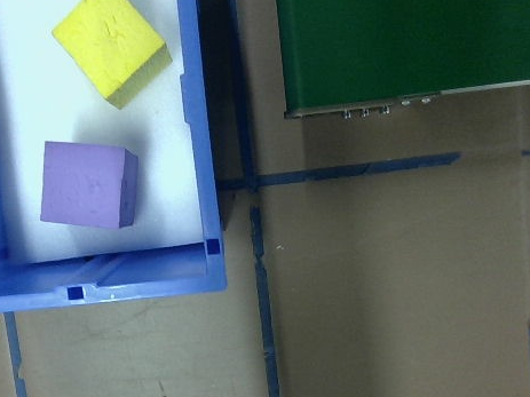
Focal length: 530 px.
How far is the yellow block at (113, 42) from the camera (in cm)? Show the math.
Real span ≈ 5.8 cm
Endpoints: (82, 69), (144, 17)
Span in pixels = √((144 − 82)² + (69 − 17)²) = 81 px
Distance = focal length × real span / span in pixels = 530 × 5.8 / 81 = 38.0 cm
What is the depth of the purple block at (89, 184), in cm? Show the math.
Real span ≈ 6.2 cm
Endpoints: (86, 227), (92, 144)
Span in pixels = √((92 − 86)² + (227 − 144)²) = 83 px
Distance = focal length × real span / span in pixels = 530 × 6.2 / 83 = 39.6 cm
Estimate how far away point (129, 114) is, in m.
0.441
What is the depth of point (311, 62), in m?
0.390
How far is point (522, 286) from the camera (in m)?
0.469
